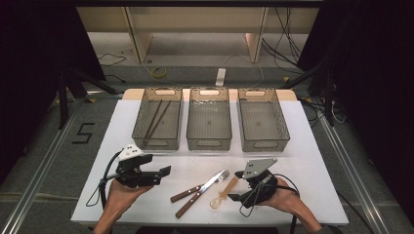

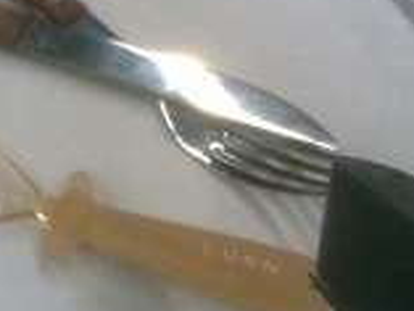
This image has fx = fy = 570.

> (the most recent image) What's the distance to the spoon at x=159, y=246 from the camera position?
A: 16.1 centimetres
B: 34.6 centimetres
A: 16.1 centimetres
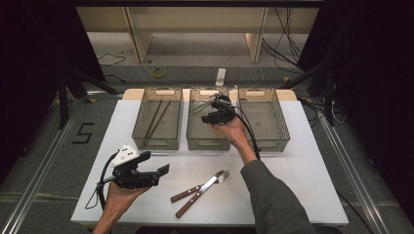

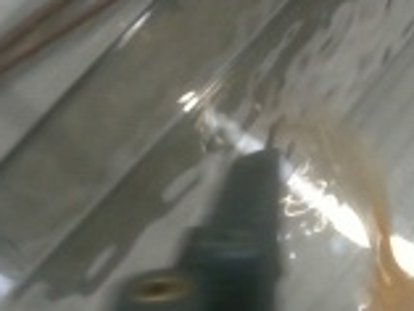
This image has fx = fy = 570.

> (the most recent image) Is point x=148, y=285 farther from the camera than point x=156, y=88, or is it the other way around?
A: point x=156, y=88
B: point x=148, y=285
A: point x=156, y=88
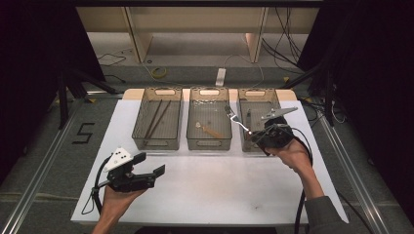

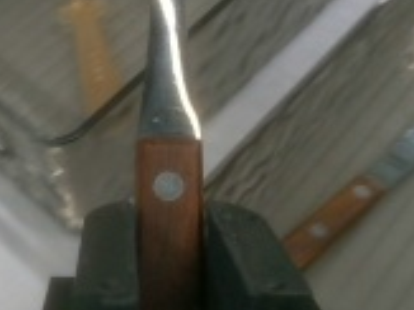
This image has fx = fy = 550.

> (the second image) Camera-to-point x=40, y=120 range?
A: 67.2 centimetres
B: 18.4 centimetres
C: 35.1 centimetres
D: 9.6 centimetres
B: 18.4 centimetres
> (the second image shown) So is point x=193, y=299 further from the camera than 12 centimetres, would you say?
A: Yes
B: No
A: Yes
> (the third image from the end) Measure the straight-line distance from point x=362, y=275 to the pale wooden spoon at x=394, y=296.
1.3 centimetres
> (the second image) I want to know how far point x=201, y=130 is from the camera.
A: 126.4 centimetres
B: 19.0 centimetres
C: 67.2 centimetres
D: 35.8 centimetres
B: 19.0 centimetres
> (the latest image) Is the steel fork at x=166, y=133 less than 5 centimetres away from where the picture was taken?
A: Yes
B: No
B: No
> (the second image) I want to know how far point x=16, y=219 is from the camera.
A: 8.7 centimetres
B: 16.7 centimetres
B: 16.7 centimetres
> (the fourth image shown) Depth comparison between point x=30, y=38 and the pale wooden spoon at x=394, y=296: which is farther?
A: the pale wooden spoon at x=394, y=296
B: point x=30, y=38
B: point x=30, y=38
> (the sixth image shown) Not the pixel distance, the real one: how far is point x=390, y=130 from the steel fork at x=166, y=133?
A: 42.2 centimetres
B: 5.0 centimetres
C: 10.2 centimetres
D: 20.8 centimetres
D: 20.8 centimetres
